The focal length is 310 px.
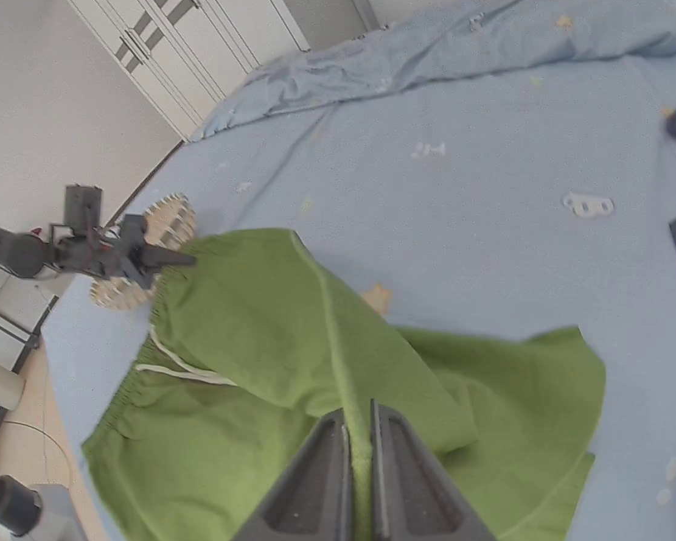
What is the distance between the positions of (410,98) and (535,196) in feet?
1.17

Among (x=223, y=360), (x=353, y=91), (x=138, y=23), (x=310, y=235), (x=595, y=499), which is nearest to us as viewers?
(x=595, y=499)

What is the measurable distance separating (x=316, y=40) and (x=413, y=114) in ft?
3.32

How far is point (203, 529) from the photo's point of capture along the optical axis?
230 millimetres

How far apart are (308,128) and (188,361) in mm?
531

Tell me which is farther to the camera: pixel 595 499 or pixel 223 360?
pixel 223 360

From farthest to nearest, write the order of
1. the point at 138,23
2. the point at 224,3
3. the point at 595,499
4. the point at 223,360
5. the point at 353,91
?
the point at 138,23 > the point at 224,3 > the point at 353,91 > the point at 223,360 > the point at 595,499

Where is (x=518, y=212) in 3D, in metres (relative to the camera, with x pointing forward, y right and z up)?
(0.290, 0.184, 0.057)

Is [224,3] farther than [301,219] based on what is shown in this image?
Yes

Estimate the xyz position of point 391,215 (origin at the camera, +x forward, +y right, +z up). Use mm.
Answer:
(377, 65, 67)

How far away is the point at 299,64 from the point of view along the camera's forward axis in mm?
836

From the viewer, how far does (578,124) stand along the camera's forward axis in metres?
0.31

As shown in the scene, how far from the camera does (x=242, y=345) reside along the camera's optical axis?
0.990 feet

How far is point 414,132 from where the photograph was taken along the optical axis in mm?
459

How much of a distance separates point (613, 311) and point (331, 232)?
32.5 cm

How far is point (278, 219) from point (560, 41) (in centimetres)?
56.0

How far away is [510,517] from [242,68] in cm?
181.4

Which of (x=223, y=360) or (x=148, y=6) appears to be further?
(x=148, y=6)

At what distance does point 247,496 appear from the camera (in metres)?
0.24

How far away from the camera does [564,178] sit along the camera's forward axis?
11.06 inches

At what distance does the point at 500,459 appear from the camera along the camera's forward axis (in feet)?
0.57

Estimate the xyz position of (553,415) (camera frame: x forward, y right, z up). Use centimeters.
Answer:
(17.0, 13.9, -9.7)

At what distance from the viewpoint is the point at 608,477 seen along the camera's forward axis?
14.1 centimetres
